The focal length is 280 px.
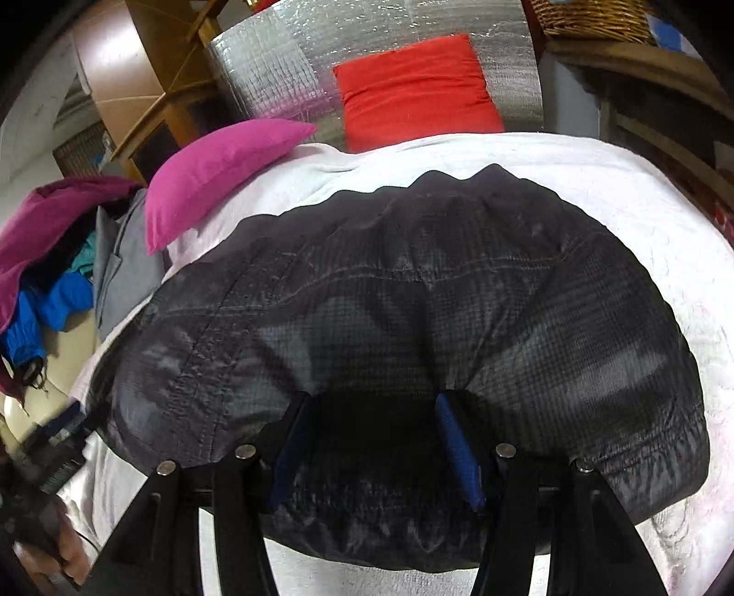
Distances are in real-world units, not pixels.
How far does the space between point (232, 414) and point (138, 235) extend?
27.94 inches

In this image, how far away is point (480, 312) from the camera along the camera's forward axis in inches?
4.51

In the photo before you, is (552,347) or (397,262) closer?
(552,347)

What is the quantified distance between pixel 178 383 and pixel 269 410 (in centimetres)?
7.6

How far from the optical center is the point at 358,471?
0.298 ft

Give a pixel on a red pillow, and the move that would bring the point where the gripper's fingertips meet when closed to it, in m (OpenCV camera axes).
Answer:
(413, 92), offset (0.099, -0.600, 0.382)

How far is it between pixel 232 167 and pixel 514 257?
0.499 m

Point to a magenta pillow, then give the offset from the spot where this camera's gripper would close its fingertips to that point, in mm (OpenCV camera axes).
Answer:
(220, 174), offset (-277, -307, 276)

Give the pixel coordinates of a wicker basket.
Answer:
[596, 18]

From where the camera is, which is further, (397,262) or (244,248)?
(244,248)

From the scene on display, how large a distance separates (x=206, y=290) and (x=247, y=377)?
11.9cm

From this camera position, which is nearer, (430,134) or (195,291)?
(195,291)

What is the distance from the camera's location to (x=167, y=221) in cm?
39.8

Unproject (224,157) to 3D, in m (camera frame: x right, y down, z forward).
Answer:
(-0.267, -0.300, 0.392)

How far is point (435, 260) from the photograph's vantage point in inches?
5.40

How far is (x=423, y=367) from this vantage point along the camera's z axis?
10.7 centimetres

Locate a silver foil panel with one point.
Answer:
(285, 60)

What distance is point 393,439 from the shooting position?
96 millimetres

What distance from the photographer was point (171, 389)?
5.20 inches

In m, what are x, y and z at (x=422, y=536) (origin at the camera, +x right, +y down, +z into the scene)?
(0.017, 0.071, 0.072)

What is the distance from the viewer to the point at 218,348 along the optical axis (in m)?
0.143
